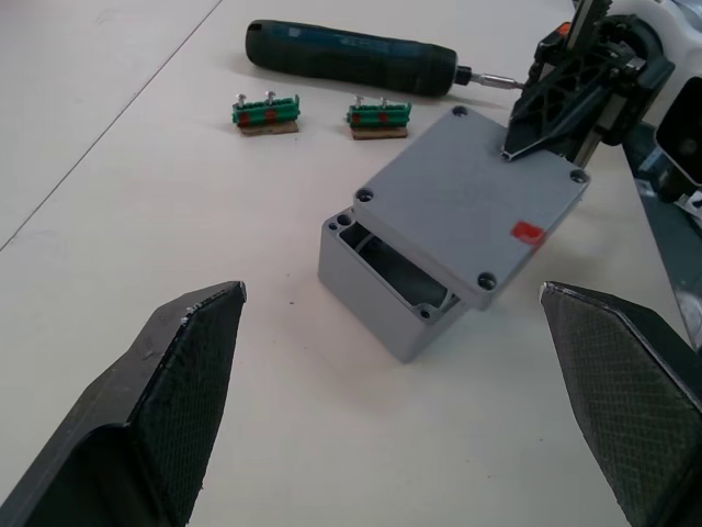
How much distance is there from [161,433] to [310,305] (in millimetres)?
168

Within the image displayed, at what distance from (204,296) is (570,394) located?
0.076 metres

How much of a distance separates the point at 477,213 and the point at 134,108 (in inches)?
10.39

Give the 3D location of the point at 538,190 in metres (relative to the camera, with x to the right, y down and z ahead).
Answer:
(0.080, -0.030, 0.184)

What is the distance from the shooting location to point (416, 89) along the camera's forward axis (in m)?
0.358

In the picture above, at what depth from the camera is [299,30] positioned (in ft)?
1.105

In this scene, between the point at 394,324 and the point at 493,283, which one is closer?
the point at 493,283

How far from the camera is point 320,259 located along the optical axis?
22.5 centimetres

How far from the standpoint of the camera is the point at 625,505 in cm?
7.0

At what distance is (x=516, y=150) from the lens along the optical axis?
19.1 cm

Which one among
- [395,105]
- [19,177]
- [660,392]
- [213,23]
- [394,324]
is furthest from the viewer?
[213,23]

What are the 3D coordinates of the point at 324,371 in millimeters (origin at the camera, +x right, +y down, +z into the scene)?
(-13, 53, 209)

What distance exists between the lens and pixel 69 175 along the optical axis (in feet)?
0.873

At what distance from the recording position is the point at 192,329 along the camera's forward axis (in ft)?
0.239

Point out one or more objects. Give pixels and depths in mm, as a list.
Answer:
- box [378, 289]: 195 mm
- lid [471, 203]: 181 mm

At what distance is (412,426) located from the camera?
199 mm

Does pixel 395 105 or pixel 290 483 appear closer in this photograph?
pixel 290 483

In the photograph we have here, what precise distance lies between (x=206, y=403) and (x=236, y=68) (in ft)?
1.116
